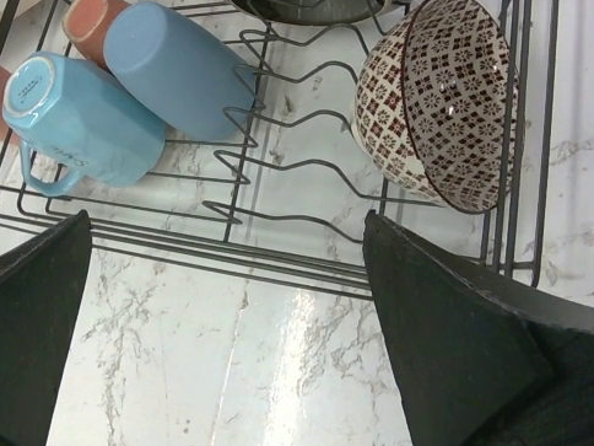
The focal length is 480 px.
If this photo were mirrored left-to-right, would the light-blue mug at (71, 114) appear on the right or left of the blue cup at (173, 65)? Right.
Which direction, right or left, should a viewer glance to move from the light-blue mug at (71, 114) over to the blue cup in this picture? Right.
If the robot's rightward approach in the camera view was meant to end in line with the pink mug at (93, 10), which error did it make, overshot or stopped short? Overshot.
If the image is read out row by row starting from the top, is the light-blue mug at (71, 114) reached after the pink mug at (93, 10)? Yes.
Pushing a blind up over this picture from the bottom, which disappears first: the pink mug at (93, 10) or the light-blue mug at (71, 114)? The light-blue mug.
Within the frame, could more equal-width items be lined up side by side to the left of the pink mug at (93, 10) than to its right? No.
